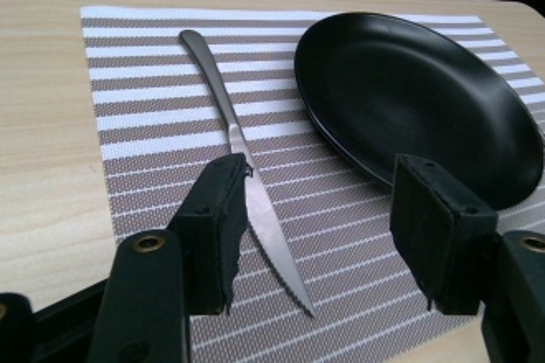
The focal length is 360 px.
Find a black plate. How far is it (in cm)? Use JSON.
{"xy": [412, 99], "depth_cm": 30.7}
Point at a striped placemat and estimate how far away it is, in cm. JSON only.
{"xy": [147, 114], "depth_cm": 23.6}
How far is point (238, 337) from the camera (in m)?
0.174
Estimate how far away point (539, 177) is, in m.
0.260
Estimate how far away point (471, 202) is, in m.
0.077
